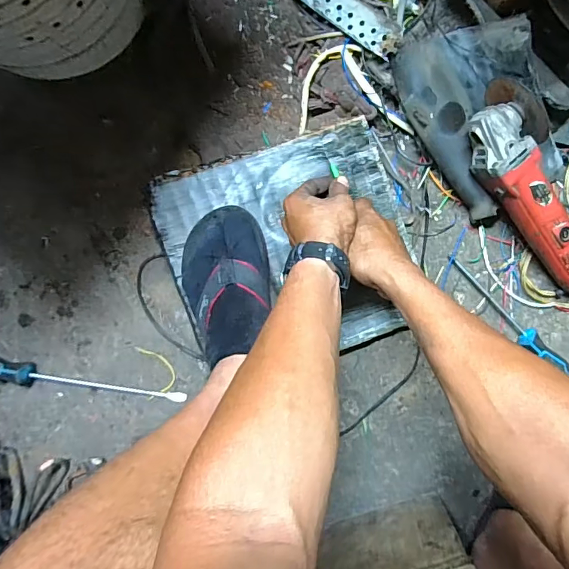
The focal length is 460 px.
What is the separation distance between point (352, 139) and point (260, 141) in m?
0.125

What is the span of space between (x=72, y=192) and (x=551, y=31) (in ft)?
2.204

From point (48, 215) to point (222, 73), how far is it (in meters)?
0.302

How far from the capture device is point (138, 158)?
25.17 inches

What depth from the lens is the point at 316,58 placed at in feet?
1.814

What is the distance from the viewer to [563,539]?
0.289 meters

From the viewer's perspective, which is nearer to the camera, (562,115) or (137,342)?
(562,115)

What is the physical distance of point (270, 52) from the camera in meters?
0.588

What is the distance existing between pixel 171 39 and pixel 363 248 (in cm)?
37.8

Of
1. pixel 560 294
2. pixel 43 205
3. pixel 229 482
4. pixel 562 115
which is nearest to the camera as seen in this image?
pixel 229 482

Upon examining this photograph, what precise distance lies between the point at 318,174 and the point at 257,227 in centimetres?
10.2

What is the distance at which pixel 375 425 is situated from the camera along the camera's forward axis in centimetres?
65.4

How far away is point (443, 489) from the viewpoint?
649 mm

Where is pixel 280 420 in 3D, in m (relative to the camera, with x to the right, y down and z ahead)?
(0.001, 0.089, 0.331)

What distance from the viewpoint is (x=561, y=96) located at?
0.492m

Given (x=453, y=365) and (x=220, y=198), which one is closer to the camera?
(x=453, y=365)

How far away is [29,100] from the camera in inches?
25.32

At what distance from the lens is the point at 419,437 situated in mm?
647

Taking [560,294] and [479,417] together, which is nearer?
[479,417]

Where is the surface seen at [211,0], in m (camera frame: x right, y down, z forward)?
(-0.097, -0.384, 0.589)

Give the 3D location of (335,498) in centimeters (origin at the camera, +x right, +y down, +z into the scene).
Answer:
(7.7, 28.4, 66.7)

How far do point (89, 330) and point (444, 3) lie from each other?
0.642 metres

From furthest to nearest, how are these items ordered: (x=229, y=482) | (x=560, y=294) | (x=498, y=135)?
(x=560, y=294) → (x=498, y=135) → (x=229, y=482)
